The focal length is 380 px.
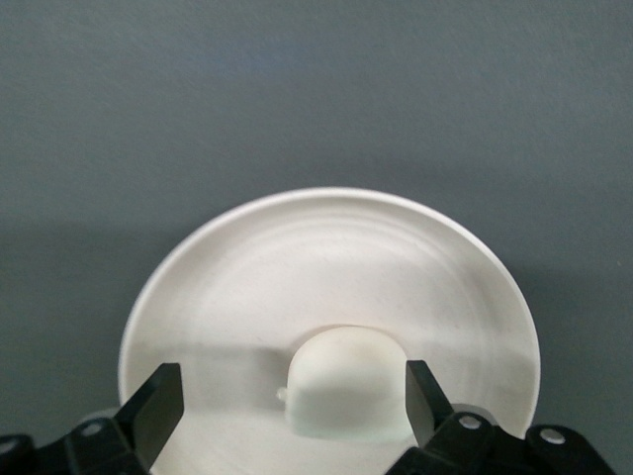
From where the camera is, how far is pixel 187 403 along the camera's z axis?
0.649 feet

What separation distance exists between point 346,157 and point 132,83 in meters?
0.102

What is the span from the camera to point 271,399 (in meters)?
0.205

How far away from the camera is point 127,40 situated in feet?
0.544

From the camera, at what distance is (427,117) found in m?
0.175

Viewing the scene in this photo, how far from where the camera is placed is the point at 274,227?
178mm

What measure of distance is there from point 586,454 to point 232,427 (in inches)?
6.59

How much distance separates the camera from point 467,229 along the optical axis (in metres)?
0.187

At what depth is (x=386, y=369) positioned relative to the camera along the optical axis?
0.602 ft

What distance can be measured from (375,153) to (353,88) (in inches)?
1.20

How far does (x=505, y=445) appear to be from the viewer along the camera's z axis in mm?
102

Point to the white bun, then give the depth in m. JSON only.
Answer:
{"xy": [346, 388], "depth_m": 0.180}

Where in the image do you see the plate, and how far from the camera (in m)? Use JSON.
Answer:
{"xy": [297, 257], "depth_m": 0.185}

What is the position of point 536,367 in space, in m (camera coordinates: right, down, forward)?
(0.102, 0.059, 0.179)

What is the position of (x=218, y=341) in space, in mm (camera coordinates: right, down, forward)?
(-52, 51, 195)

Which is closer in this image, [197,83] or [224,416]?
[197,83]

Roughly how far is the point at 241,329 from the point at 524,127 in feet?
0.547

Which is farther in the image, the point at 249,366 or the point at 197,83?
the point at 249,366
